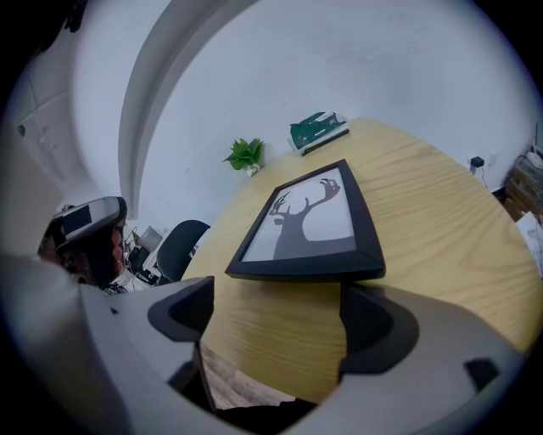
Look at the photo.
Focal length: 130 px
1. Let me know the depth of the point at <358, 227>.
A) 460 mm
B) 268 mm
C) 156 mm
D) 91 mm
D)
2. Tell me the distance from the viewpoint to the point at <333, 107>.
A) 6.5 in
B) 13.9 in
B)
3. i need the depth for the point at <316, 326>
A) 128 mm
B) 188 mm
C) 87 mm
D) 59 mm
C)
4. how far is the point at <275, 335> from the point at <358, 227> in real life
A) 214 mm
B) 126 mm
B)
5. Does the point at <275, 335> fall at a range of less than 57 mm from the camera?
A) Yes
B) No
B)
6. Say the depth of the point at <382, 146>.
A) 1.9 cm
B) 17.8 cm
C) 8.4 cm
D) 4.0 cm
B)
